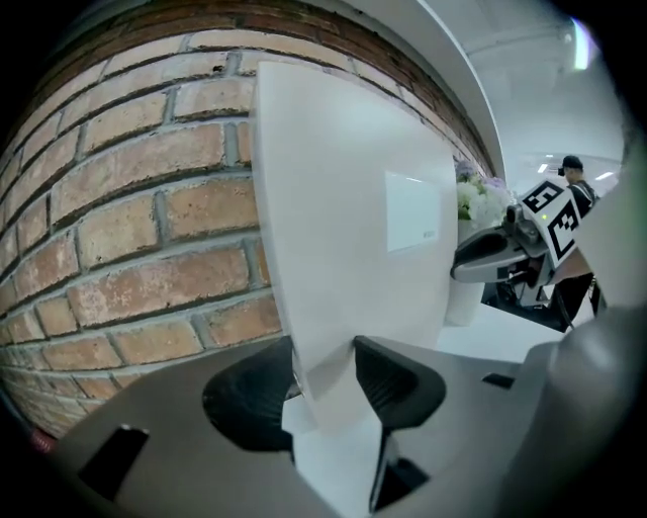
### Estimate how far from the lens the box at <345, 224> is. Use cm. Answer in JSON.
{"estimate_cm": 9.1}

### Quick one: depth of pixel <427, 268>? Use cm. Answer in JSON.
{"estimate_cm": 12.9}

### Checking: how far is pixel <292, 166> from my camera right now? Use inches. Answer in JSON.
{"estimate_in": 2.8}

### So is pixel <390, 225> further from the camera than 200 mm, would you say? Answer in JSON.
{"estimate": false}

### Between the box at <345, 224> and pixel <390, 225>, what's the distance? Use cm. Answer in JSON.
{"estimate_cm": 3.9}

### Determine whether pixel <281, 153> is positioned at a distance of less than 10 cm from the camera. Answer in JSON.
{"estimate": true}

